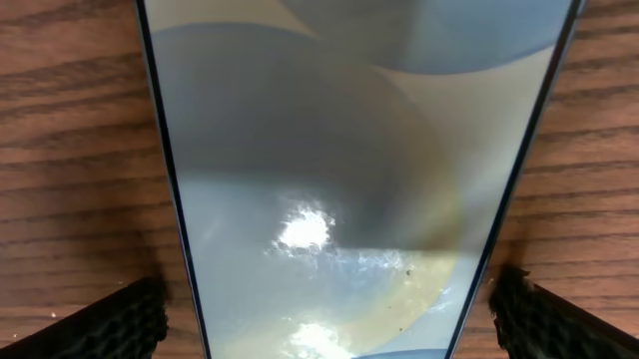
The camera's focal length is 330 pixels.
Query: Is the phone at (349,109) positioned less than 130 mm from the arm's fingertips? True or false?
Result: true
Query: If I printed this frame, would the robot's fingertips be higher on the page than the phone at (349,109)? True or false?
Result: false
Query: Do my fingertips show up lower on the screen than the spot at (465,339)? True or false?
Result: false
